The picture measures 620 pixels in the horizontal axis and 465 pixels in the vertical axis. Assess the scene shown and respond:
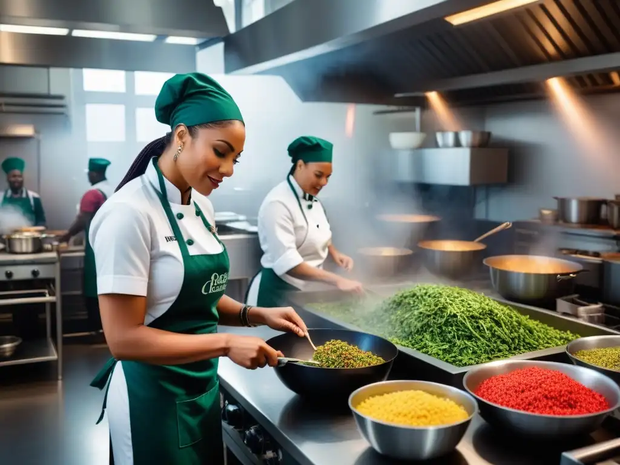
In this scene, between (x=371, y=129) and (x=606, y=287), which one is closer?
(x=606, y=287)

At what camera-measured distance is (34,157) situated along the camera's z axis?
5.75 m

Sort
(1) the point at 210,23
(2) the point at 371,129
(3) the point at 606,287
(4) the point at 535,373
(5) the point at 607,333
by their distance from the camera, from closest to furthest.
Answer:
(4) the point at 535,373 < (5) the point at 607,333 < (3) the point at 606,287 < (1) the point at 210,23 < (2) the point at 371,129

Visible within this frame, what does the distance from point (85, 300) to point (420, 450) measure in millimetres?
4794

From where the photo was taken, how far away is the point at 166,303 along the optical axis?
54.9 inches

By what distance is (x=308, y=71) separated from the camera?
12.2 feet

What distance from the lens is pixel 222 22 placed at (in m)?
3.20

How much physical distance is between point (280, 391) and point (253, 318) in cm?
23

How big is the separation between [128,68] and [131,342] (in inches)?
106

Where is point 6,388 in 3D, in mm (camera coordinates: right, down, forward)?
(-2065, 1060, 4023)

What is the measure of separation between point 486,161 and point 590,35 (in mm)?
1772

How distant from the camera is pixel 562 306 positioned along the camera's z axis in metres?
2.20

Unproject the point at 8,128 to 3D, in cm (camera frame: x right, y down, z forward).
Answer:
(-280, -97, 549)

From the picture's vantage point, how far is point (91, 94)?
223 inches

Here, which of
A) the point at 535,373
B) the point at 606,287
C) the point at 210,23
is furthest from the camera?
the point at 210,23

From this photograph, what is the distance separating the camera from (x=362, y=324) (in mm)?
2004

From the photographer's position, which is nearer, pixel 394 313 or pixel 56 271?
pixel 394 313

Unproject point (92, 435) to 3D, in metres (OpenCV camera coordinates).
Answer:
(-1.20, 1.12, 3.26)

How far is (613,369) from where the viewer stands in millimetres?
1412

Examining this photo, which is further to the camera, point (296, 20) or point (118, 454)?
point (296, 20)

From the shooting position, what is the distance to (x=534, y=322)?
193 centimetres

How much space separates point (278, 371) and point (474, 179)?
3068mm

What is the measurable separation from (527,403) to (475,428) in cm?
15
